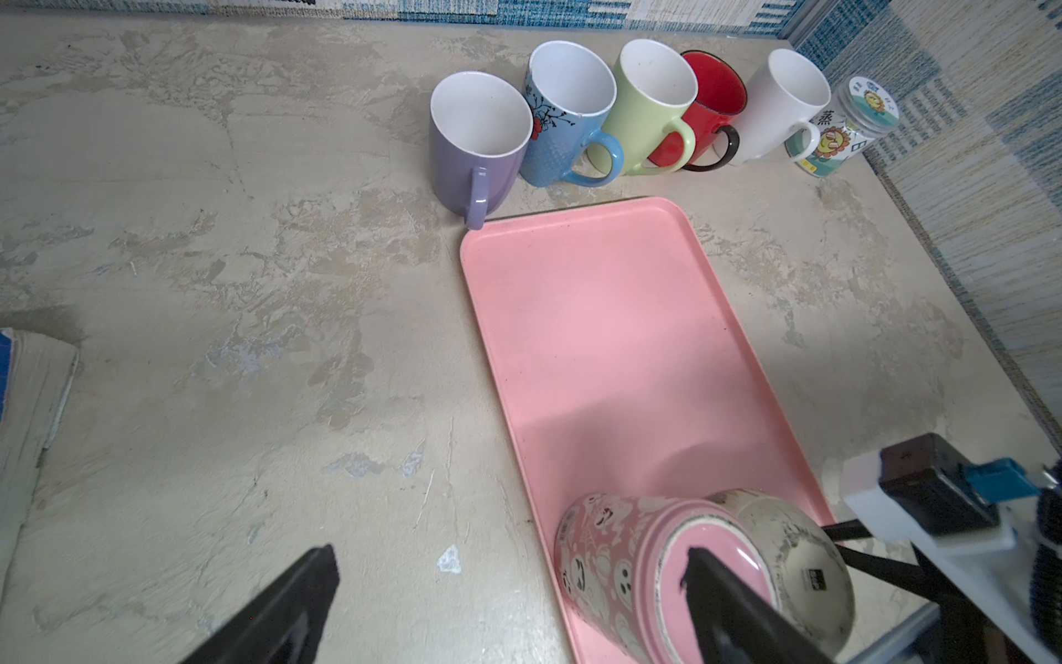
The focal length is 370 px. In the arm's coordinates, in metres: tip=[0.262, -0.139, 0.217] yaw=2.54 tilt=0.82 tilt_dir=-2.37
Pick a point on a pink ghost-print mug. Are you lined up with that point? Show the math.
Pink ghost-print mug: pixel (625, 540)
Spot straight below the gripper: (448, 484)
Offset right in the image ≈ 0.091 m
Offset up in the image ≈ -0.023 m
Image right, in the arm's axes = (cos(yaw), sin(yaw)) = (cos(2.54), sin(2.54)) = (-0.824, 0.566)
Image up, in the arm's axes = (-sin(yaw), cos(yaw)) = (-0.566, -0.824)
Move = offset right × image right + offset up × image up = 0.091 × (-0.824, 0.566) + (-0.023) × (-0.566, -0.824) = (-0.062, 0.070) m
New position = tip + move = (0.262, -0.139) + (-0.062, 0.070) = (0.200, -0.069) m
Length of the move = √((-0.062)² + 0.070²) = 0.094 m
Lined up (within 0.02 m)? 0.094 ≥ 0.02, so no
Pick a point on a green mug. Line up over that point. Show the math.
Green mug: pixel (654, 72)
Spot straight below the gripper: (448, 484)
Offset right in the image ≈ 0.189 m
Offset up in the image ≈ 0.371 m
Image right, in the arm's axes = (cos(yaw), sin(yaw)) = (cos(2.54), sin(2.54)) = (-0.824, 0.566)
Image up, in the arm's axes = (-sin(yaw), cos(yaw)) = (-0.566, -0.824)
Move = offset right × image right + offset up × image up = 0.189 × (-0.824, 0.566) + 0.371 × (-0.566, -0.824) = (-0.366, -0.199) m
New position = tip + move = (0.262, -0.139) + (-0.366, -0.199) = (-0.104, -0.338) m
Length of the move = √((-0.366)² + (-0.199)²) = 0.417 m
Lined up to begin with (within 0.02 m)? 0.417 ≥ 0.02, so no
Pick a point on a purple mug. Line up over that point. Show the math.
Purple mug: pixel (481, 114)
Spot straight below the gripper: (448, 484)
Offset right in the image ≈ 0.012 m
Offset up in the image ≈ 0.302 m
Image right, in the arm's axes = (cos(yaw), sin(yaw)) = (cos(2.54), sin(2.54)) = (-0.824, 0.566)
Image up, in the arm's axes = (-sin(yaw), cos(yaw)) = (-0.566, -0.824)
Move = offset right × image right + offset up × image up = 0.012 × (-0.824, 0.566) + 0.302 × (-0.566, -0.824) = (-0.181, -0.242) m
New position = tip + move = (0.262, -0.139) + (-0.181, -0.242) = (0.081, -0.381) m
Length of the move = √((-0.181)² + (-0.242)²) = 0.302 m
Lined up to begin with (within 0.02 m)? 0.302 ≥ 0.02, so no
